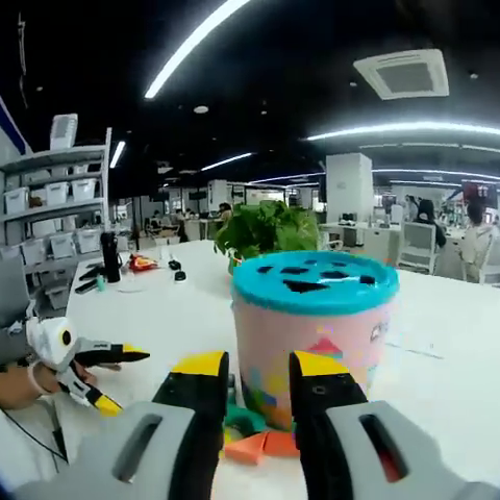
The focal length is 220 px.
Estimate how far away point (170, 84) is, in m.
2.019
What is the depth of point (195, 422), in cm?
5.0
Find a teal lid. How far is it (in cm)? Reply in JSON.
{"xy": [315, 283], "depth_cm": 21.1}
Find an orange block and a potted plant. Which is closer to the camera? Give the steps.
Orange block: at (276, 438), depth ≈ 18.0 cm
Potted plant: at (267, 228), depth ≈ 64.2 cm
Depths: 18.0 < 64.2
Closer: orange block
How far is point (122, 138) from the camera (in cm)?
319.0
